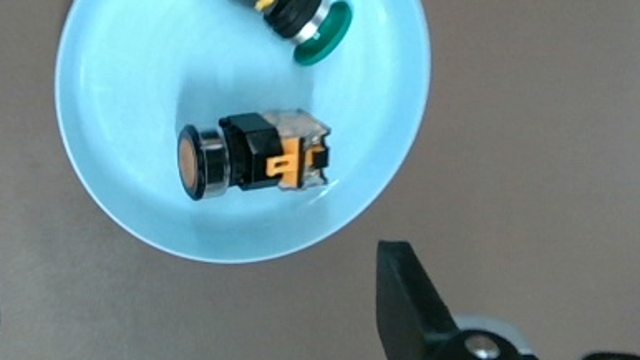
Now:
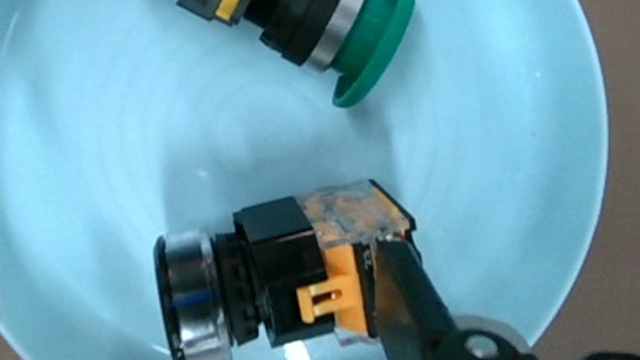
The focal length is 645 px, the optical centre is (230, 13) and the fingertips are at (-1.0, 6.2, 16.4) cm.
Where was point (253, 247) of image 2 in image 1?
[246, 135]
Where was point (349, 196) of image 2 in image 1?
[287, 116]
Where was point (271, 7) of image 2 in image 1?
[281, 8]
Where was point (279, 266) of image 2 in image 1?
[260, 145]
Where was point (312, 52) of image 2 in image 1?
[295, 35]
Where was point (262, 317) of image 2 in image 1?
[242, 173]
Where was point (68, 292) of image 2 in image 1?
[109, 156]
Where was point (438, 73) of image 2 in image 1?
[344, 54]
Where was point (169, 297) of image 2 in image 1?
[201, 155]
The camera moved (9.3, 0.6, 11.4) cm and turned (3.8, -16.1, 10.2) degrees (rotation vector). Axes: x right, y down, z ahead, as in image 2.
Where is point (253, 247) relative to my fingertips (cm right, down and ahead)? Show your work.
Same point in image 1: (246, 135)
Lens distortion: small
With the camera's turn undone = (246, 135) rotated by (-3.8, 16.1, -10.2) degrees = (462, 166)
Shift in x = 462 - 253 = 209 px
Pixels from centre = 462 - 230 = 232 px
Depth = (focal length · move right - pixels from centre · move ahead) / shift = (645 · 9.3 - 232 · 11.4) / 209 = (5998.5 - 2644.8) / 209 = 3353.7 / 209 = 16.0 cm
Right of the camera = (x - centre x) · depth / focal length = (253 - 230) · 16.0 / 645 = 0.6 cm
Down from the camera = (y - centre y) · depth / focal length = (247 - 13) · 16.0 / 645 = 5.8 cm
From the fingertips = (right, down, depth) - fingertips = (0.6, 5.8, 16.0) - (-1.0, 6.2, 16.4) = (1.6, -0.4, -0.4) cm
Would the fingertips close on that exact spot? yes
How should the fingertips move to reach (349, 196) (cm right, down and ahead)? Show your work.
Same point in image 1: (287, 116)
Lens distortion: small
With the camera's turn undone = (287, 116) rotated by (-3.8, 16.1, -10.2) degrees = (504, 140)
Shift in x = 504 - 349 = 155 px
Pixels from centre = 504 - 230 = 274 px
Depth = (focal length · move right - pixels from centre · move ahead) / shift = (645 · 9.3 - 274 · 11.4) / 155 = (5998.5 - 3123.6) / 155 = 2874.9 / 155 = 18.5 cm
Right of the camera = (x - centre x) · depth / focal length = (349 - 230) · 18.5 / 645 = 3.4 cm
Down from the camera = (y - centre y) · depth / focal length = (196 - 13) · 18.5 / 645 = 5.2 cm
From the fingertips = (right, down, depth) - fingertips = (3.4, 5.2, 18.5) - (-1.0, 6.2, 16.4) = (4.4, -1.0, 2.1) cm
Would the fingertips close on that exact spot? no
